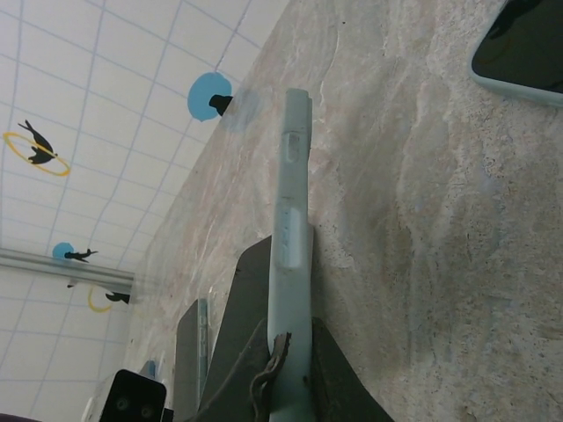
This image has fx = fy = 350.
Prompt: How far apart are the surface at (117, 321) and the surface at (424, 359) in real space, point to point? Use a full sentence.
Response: The estimated distance from the surface at (424, 359) to the surface at (117, 321) is 84.7 centimetres.

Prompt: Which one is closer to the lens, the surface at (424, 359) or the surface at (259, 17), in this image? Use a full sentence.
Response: Of the surface at (424, 359) and the surface at (259, 17), the lower depth value goes to the surface at (424, 359).

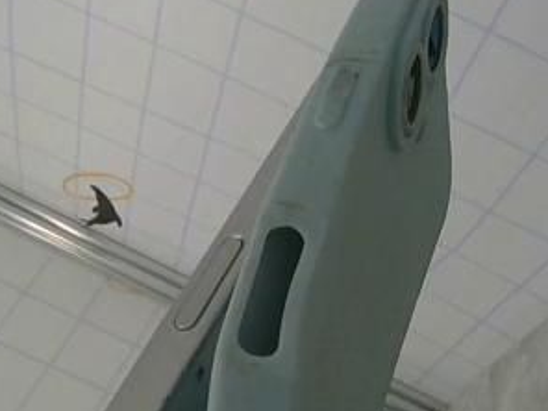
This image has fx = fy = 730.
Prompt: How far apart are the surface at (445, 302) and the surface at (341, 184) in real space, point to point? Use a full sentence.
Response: The estimated distance from the surface at (341, 184) to the surface at (445, 302) is 68.2 centimetres.

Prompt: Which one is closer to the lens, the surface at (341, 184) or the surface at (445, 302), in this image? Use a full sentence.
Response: Of the surface at (341, 184) and the surface at (445, 302), the lower depth value goes to the surface at (341, 184).

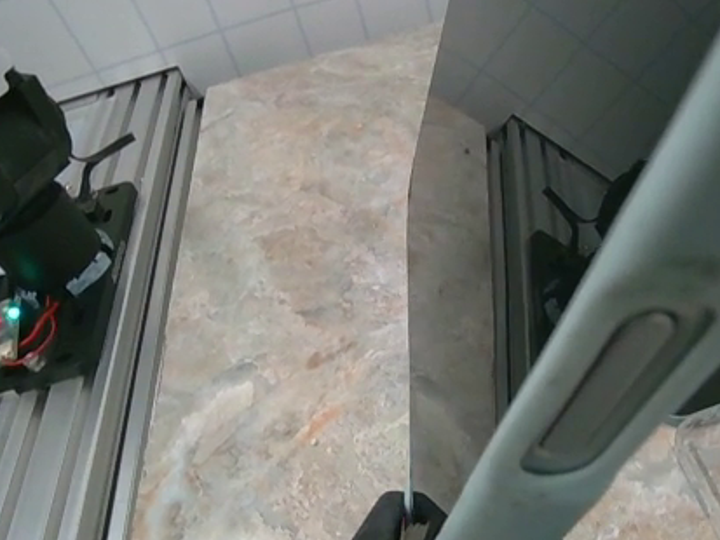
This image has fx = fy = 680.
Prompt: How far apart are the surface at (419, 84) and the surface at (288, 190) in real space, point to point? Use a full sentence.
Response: The estimated distance from the surface at (288, 190) to the surface at (419, 84) is 15.8 centimetres.

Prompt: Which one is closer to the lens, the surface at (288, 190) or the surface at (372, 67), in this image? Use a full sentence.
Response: Of the surface at (288, 190) and the surface at (372, 67), the lower depth value goes to the surface at (288, 190).

